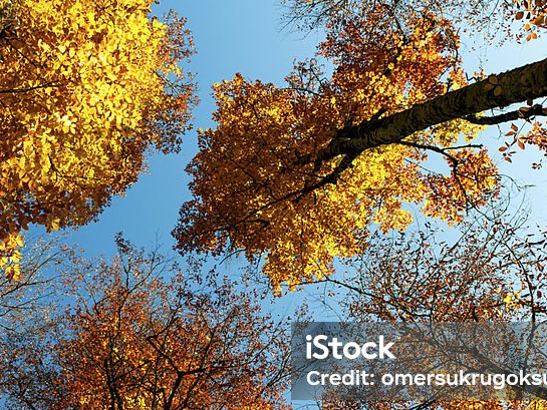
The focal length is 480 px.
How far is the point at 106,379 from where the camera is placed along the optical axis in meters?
13.3

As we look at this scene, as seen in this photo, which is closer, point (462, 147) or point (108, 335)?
point (462, 147)

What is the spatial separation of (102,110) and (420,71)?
7275mm

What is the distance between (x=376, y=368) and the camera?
494 inches

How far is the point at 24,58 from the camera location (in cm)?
609

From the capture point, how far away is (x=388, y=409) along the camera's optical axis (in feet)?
41.6

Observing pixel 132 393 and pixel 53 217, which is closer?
pixel 53 217

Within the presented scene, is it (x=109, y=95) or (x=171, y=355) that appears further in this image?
(x=171, y=355)

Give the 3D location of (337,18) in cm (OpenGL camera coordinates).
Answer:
(107, 336, -949)

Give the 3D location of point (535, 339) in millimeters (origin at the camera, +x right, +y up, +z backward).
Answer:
(5087, -2726, -10480)

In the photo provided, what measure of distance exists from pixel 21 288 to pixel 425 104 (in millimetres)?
11768

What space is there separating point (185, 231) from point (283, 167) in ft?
11.3

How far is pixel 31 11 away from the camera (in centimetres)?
747

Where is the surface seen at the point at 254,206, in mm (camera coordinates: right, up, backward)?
(-543, -51, -12212)

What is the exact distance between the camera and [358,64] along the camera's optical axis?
36.5 ft

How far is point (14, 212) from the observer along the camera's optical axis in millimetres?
5006

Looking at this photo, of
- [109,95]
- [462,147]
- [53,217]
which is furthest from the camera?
[462,147]

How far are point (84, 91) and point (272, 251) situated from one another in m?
8.16

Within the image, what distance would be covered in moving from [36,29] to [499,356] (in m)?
10.3

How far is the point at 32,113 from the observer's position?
5.82 metres

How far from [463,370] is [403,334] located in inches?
73.6

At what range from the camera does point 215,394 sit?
50.3 feet

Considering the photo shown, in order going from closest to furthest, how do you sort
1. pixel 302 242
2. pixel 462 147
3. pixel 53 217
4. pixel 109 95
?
1. pixel 53 217
2. pixel 109 95
3. pixel 462 147
4. pixel 302 242
